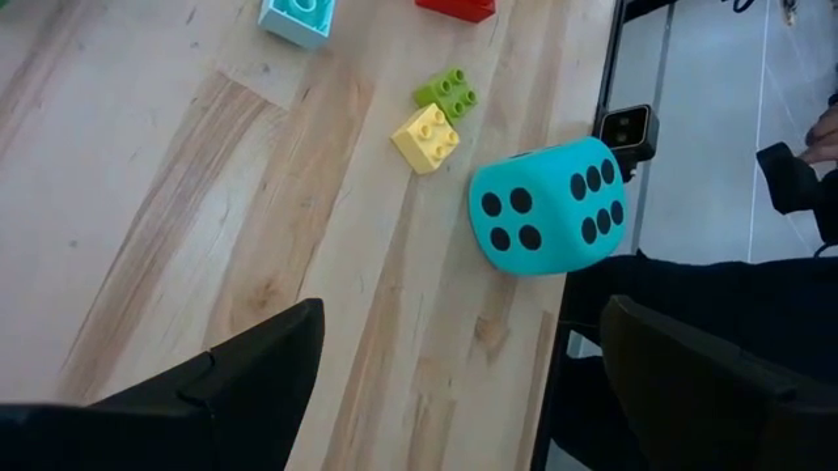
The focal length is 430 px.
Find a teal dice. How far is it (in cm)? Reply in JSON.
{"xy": [550, 203], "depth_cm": 25.6}
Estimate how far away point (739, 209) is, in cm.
311.5
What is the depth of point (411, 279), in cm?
28.0
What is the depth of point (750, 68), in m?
3.393
